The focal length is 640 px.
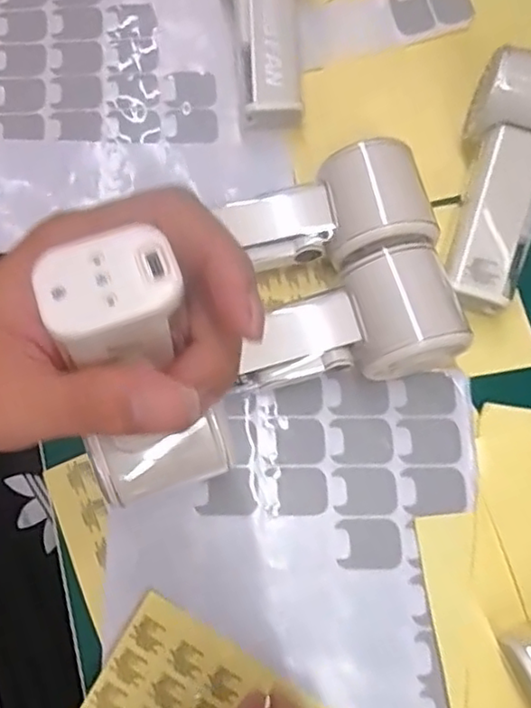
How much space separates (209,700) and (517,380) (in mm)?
234

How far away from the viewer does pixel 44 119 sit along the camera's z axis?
392 millimetres

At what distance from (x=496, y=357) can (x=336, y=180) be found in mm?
134

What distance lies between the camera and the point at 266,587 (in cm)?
33.4

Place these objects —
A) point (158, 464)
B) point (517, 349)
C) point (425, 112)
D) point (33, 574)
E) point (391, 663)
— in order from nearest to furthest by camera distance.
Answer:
point (158, 464) < point (391, 663) < point (517, 349) < point (425, 112) < point (33, 574)

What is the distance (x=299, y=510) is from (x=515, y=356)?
0.491 feet

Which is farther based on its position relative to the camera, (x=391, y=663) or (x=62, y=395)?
(x=391, y=663)

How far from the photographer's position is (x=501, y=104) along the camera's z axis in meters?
0.364

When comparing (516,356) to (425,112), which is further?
(425,112)

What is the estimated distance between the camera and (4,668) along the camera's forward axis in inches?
18.75

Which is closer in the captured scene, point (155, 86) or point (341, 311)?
point (341, 311)

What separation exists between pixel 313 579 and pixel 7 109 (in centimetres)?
33.7

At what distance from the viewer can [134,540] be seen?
33.5cm

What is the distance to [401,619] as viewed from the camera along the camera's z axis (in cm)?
33.5

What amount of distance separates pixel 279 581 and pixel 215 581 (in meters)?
0.033

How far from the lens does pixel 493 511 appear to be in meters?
0.352

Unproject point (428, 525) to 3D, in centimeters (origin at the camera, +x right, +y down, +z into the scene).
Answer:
(8.4, 9.0, 34.6)

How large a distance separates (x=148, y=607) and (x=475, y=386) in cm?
21.3

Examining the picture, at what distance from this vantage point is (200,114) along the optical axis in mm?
405

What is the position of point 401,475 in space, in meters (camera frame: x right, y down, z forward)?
(0.071, 0.065, 0.352)

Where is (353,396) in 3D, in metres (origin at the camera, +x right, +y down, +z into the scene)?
(0.047, 0.024, 0.360)

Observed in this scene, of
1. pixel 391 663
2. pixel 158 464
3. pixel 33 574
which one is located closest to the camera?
pixel 158 464

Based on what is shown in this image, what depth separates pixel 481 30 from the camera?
414 millimetres
